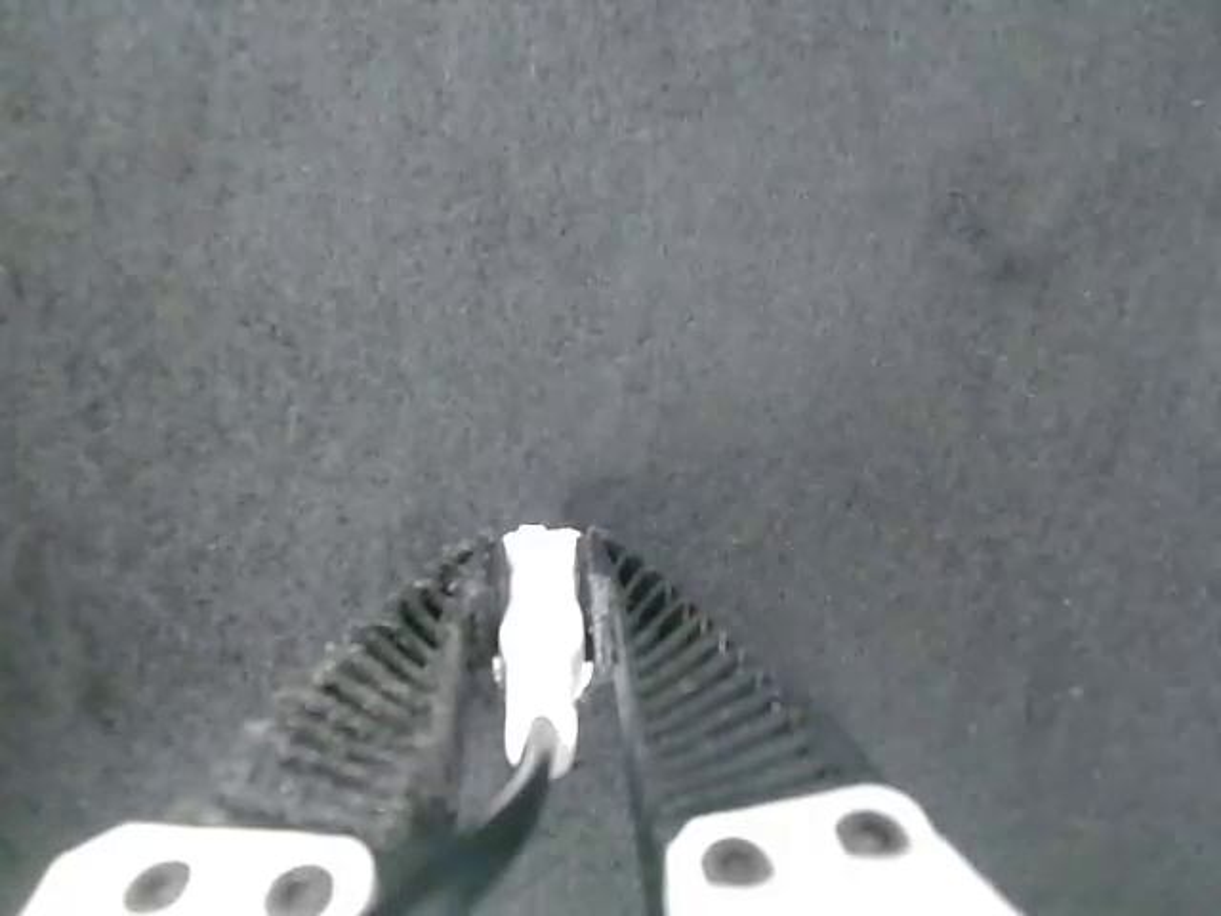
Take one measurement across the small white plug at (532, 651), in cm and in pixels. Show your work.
Actual size ≈ 1.1 cm
Edges: (498, 651), (584, 651)
Size in the image = 584 - 498 = 86 px
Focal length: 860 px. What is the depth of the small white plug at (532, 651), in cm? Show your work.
Depth = focal length * actual size / size in the image = 860 * 1.1 / 86 = 11.0 cm
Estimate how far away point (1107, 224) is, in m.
0.133
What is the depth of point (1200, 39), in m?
0.130
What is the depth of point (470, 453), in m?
0.135
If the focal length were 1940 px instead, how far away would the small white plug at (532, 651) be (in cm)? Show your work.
Depth = focal length * actual size / size in the image = 1940 * 1.1 / 86 = 24.8 cm
